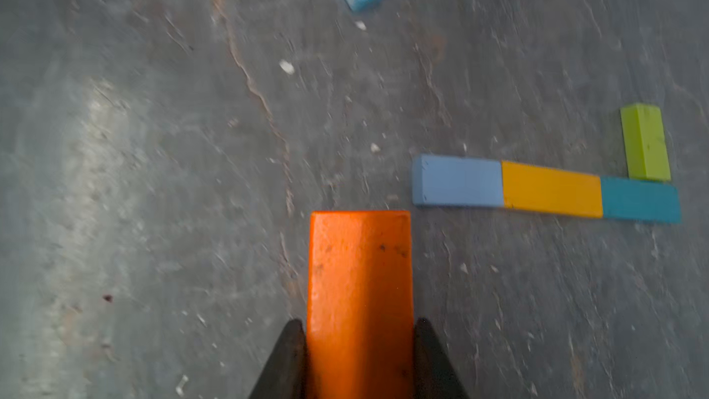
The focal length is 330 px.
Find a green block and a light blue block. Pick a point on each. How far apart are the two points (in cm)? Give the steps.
Green block: at (642, 124), depth: about 28.1 cm
Light blue block: at (635, 200), depth: about 26.1 cm
Difference in the image plane: about 6.2 cm
Depth difference = 28.1 - 26.1 = 2.0 cm
Distance = sqrt(difference in the image plane^2 + depth difference^2) = sqrt(6.2^2 + 2.0^2) = 6.5 cm
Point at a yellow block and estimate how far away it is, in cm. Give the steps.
Position in the image: (539, 190)
Edge pixels: (549, 212), (554, 169)
Apparent span = sqrt((554 - 549)^2 + (212 - 169)^2) = 43 px
True span: about 3.0 cm
Depth = focal length * true span / apparent span = 330 * 3.0 / 43 = 23.0 cm
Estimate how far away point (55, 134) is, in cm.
16.3
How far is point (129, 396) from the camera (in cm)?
15.5
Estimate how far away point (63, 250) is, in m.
0.16
